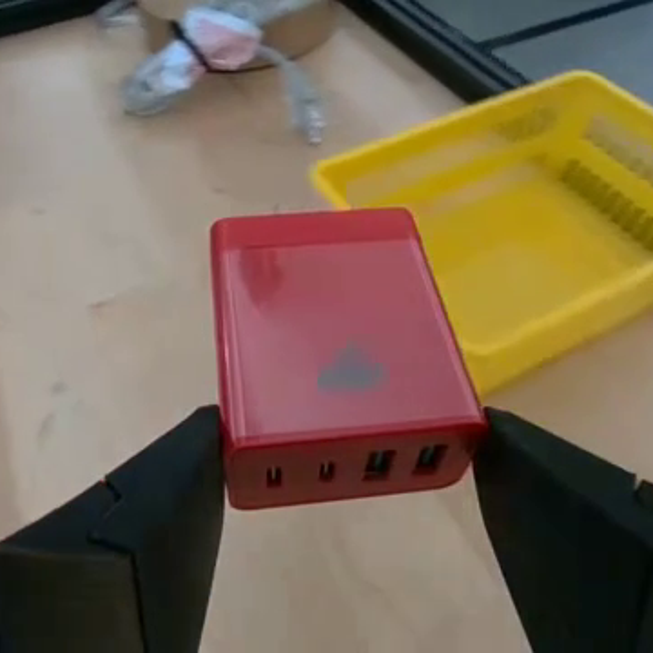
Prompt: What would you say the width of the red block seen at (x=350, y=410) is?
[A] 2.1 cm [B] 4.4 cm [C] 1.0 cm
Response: B

